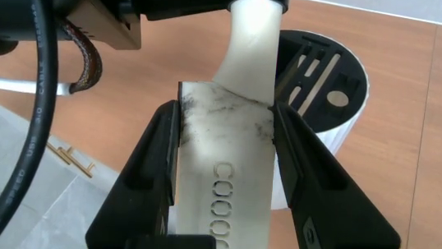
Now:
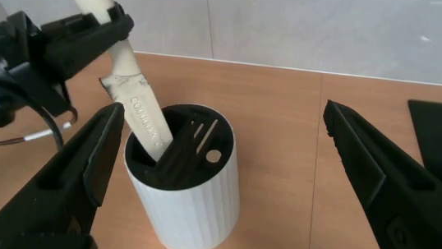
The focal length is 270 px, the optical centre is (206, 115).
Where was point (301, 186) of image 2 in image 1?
[402, 155]
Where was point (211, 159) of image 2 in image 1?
[335, 101]
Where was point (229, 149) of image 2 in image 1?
[362, 93]
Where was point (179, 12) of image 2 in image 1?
out of view
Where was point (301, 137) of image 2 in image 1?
[402, 98]
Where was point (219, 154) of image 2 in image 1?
[346, 97]
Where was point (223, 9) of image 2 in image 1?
out of view
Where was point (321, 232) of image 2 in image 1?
[427, 211]
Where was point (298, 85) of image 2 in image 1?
[403, 36]
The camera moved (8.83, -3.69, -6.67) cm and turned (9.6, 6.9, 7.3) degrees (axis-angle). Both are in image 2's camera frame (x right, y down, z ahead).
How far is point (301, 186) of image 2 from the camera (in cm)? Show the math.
In image 1: (402, 155)
Lens distortion: small
Corrected for the turn = (402, 155) rotated by (-9.6, -6.9, -7.3) degrees = (367, 175)
Parallax in x = 367 - 301 = 66 px
Pixels from centre = 367 - 206 = 161 px
Depth = (focal length * move right - pixels from centre * move ahead) / parallax = (270 * 8.83 - 161 * (-6.67)) / 66 = (2384.1 - (-1073.87)) / 66 = 3457.97 / 66 = 52.4 cm
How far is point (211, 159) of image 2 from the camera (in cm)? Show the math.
In image 1: (335, 101)
Lens distortion: small
Corrected for the turn = (335, 101) rotated by (-9.6, -6.9, -7.3) degrees = (297, 132)
Parallax in x = 297 - 211 = 86 px
Pixels from centre = 297 - 206 = 91 px
Depth = (focal length * move right - pixels from centre * move ahead) / parallax = (270 * 8.83 - 91 * (-6.67)) / 86 = (2384.1 - (-606.97)) / 86 = 2991.07 / 86 = 34.8 cm
